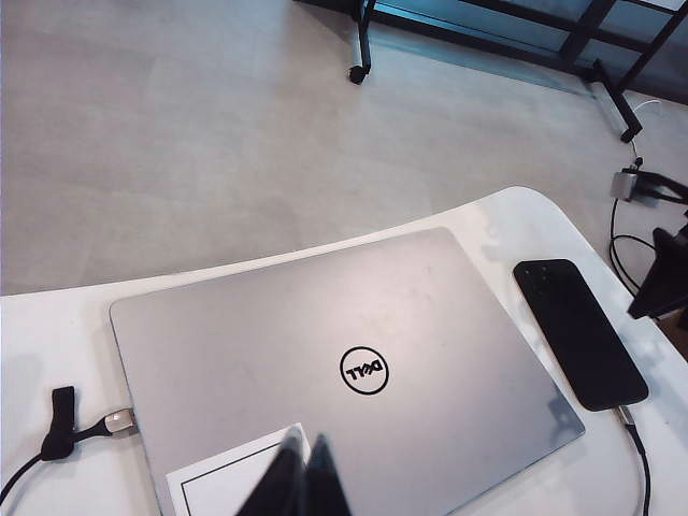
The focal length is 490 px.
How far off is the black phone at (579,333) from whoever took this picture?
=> about 19.1 inches
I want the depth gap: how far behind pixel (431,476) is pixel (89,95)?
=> about 43.0 inches
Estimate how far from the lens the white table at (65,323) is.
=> about 14.1 inches
